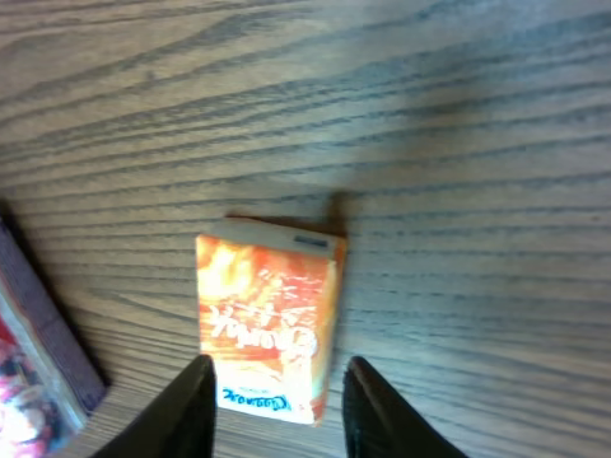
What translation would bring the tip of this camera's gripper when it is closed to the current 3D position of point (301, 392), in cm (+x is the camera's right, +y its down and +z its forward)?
(0.5, 2.0, 4.2)

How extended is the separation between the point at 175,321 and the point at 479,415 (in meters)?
0.138

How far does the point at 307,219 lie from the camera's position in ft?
0.529

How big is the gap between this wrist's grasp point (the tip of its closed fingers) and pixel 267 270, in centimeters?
3.9

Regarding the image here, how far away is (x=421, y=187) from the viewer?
0.482ft

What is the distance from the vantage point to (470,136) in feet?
0.453

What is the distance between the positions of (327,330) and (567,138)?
0.313 feet

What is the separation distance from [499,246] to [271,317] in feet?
0.270

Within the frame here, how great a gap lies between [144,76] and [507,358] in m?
0.177

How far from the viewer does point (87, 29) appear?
159mm

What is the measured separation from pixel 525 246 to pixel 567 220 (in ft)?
0.048

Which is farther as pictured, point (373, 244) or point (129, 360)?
point (129, 360)

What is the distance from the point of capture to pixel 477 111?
0.135m

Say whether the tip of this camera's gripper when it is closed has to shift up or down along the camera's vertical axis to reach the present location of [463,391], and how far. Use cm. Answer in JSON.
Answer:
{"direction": "down", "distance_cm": 3.0}

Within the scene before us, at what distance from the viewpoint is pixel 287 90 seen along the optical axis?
0.148 metres

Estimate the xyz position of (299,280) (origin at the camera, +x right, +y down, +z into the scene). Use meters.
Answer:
(-0.002, 0.016, 0.127)

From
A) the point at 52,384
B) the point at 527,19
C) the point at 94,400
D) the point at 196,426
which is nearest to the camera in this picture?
the point at 196,426

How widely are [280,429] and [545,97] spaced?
176 mm

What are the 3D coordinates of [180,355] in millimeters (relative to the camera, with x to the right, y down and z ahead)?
(-63, 63, 202)

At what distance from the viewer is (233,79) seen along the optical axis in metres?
0.151

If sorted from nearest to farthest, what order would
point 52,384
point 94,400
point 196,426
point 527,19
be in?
point 196,426 < point 527,19 < point 52,384 < point 94,400

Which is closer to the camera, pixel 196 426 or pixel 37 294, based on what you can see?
pixel 196 426

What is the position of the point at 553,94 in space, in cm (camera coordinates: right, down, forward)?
(7.4, -4.0, 12.9)

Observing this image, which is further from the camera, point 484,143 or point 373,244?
point 373,244

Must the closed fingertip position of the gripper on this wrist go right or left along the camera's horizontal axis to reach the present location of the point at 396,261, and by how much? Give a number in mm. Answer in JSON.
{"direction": "right", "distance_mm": 41}

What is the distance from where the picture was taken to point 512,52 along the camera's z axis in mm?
127

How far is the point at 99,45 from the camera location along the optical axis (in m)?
0.160
